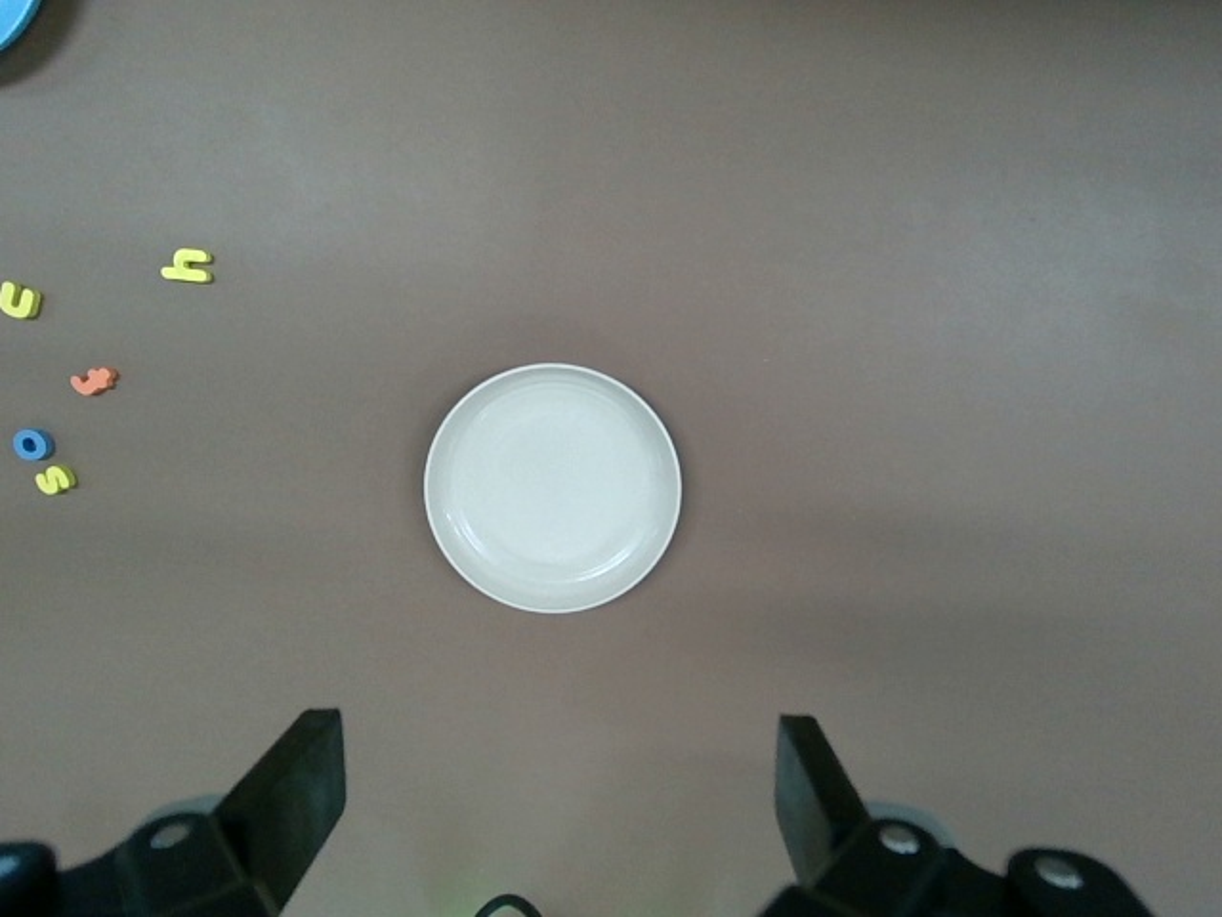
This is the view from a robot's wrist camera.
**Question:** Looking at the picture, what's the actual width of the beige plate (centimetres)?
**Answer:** 20.1 centimetres

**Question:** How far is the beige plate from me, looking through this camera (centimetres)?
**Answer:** 59.3 centimetres

